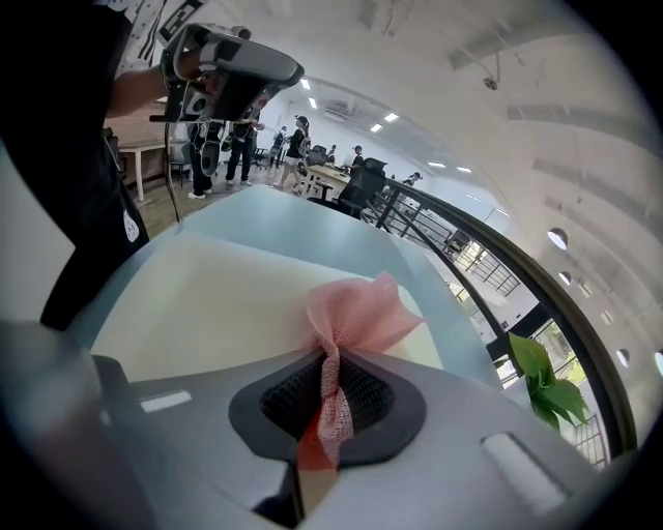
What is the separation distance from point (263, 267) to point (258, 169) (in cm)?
531.5

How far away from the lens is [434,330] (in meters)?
0.288

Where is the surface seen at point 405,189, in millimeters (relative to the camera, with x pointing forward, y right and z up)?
(1182, 640, 669)

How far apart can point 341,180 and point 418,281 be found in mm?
1855

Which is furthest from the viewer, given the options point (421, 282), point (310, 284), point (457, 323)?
point (421, 282)

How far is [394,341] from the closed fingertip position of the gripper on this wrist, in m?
0.065

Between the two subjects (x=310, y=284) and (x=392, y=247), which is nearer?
(x=310, y=284)

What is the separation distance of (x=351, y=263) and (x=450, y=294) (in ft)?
1.286

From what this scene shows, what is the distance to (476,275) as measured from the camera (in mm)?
4234

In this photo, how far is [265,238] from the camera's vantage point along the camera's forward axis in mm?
315

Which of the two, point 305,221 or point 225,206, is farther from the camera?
point 305,221

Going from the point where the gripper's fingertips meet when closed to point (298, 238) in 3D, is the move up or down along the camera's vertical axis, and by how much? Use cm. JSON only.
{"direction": "up", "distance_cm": 12.3}

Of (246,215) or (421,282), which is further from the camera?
(421,282)

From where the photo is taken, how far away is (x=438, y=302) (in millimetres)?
390

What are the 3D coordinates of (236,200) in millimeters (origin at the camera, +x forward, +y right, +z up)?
(398, -277, 199)

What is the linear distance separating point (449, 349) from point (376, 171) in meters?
1.848

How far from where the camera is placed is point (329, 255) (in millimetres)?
362

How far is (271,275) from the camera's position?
0.543 ft

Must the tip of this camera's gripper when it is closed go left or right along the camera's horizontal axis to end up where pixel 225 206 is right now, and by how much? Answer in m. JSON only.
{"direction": "left", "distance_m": 0.271}

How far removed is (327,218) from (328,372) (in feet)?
1.657

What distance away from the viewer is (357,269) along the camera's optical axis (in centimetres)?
36.0

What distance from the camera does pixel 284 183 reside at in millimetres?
3613

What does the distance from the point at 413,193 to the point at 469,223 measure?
63.2 centimetres

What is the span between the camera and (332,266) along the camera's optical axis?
32.9 centimetres

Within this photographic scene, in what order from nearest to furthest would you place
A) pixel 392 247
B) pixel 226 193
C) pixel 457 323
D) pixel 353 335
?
1. pixel 353 335
2. pixel 457 323
3. pixel 392 247
4. pixel 226 193

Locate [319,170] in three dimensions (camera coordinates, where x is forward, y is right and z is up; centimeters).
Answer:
(184.1, -14.7, 127.7)

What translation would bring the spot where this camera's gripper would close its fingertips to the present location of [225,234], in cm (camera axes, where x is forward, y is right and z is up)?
(16.6, -20.3, 12.0)
